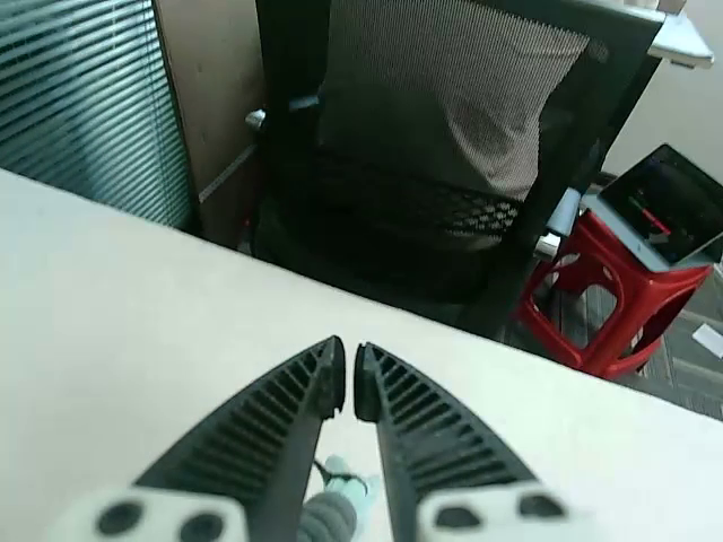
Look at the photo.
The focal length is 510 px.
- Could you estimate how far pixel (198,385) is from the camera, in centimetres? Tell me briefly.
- In camera coordinates, pixel (198,385) has a depth of 37.6 cm.
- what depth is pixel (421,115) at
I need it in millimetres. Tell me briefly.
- In this image, the depth of pixel (421,115) is roughly 633 mm.
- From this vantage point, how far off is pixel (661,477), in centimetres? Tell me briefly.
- The distance from the camera to pixel (661,477) is 38.8 cm.
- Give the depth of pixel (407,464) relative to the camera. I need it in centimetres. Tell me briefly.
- In camera coordinates, pixel (407,464) has a depth of 9.1 cm.
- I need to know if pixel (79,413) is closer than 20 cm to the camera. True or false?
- false
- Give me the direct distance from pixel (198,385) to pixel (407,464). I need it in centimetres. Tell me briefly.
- The segment joining pixel (198,385) and pixel (407,464) has a length of 31.5 cm.
